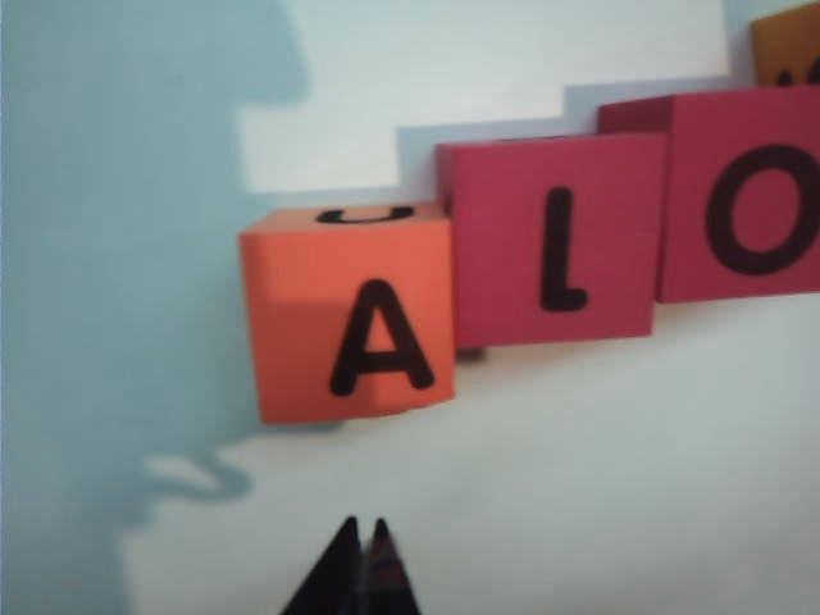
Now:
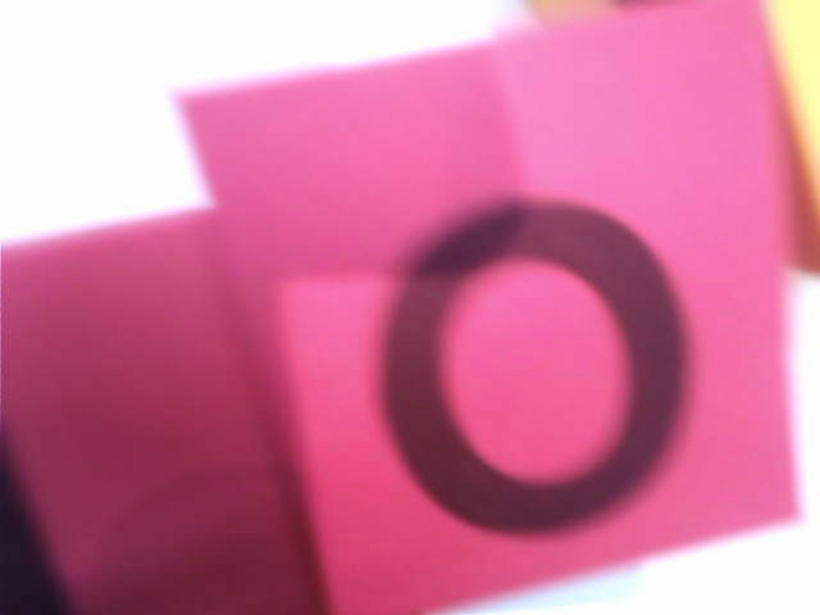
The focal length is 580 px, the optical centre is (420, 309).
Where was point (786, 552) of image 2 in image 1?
out of view
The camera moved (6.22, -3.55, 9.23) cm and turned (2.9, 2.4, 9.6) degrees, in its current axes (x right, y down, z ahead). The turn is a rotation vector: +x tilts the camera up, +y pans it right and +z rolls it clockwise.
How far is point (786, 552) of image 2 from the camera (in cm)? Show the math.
Match in image 1: out of view, so can't triangulate
Depth ≈ 12.3 cm
